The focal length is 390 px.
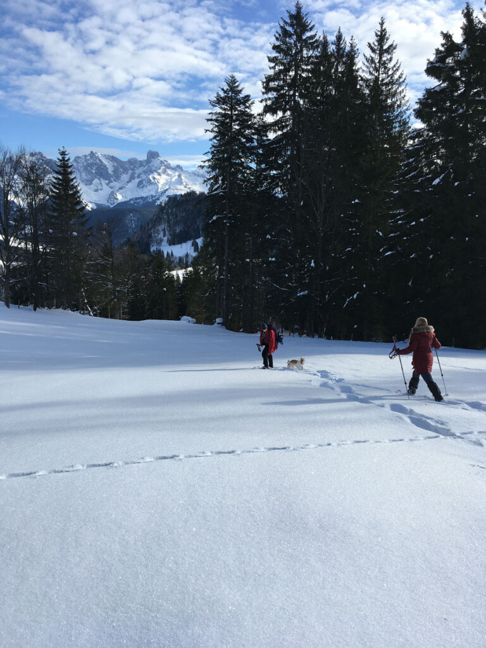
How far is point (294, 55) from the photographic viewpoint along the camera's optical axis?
23.3 metres

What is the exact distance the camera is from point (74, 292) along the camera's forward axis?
33812 mm

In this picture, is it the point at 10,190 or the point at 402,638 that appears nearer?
the point at 402,638

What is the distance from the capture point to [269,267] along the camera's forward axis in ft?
80.2

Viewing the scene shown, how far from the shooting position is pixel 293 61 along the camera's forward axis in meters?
23.3

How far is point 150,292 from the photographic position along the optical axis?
60.6 m

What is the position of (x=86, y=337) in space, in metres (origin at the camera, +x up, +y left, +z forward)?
(-0.58, 6.67, 16.78)

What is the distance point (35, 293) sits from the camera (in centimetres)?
2909

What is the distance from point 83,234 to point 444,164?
2883cm

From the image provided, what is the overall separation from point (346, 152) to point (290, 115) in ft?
14.4

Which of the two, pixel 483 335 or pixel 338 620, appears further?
pixel 483 335

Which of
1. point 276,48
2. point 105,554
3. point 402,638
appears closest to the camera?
point 402,638

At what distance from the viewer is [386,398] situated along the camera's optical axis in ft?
22.9

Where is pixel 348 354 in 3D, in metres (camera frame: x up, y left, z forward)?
(-1.03, -3.62, 13.53)

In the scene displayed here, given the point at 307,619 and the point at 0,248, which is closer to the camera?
the point at 307,619

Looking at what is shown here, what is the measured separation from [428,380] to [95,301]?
42.4 metres

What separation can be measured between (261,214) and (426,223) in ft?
32.4

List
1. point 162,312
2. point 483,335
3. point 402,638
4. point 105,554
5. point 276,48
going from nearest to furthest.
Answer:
point 402,638 → point 105,554 → point 483,335 → point 276,48 → point 162,312

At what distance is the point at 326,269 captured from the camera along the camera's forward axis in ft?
72.8

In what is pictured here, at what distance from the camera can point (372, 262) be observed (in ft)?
71.5

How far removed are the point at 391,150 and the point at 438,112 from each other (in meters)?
3.15

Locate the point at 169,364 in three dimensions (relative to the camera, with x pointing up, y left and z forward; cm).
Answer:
(-111, 201, 1076)

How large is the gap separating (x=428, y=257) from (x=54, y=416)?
65.3 feet
